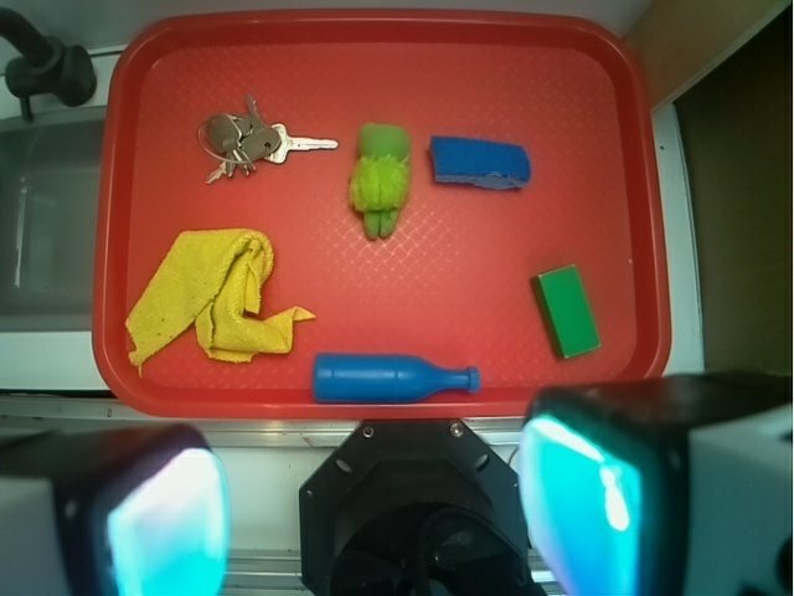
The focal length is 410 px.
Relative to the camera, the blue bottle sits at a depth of 271 mm.
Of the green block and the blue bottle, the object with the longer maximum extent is the blue bottle.
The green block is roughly 35 mm across.
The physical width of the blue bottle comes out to 31 mm.
